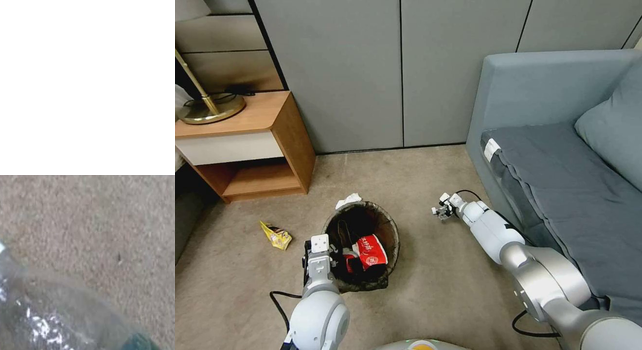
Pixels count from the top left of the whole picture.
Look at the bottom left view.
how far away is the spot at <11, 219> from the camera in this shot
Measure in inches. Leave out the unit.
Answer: 6.8
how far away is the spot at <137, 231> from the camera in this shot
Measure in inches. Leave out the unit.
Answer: 8.6
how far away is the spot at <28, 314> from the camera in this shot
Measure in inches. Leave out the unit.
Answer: 4.8
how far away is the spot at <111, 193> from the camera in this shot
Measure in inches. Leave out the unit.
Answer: 8.5
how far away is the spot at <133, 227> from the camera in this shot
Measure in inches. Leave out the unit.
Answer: 8.5
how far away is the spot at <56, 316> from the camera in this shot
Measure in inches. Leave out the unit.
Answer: 4.8
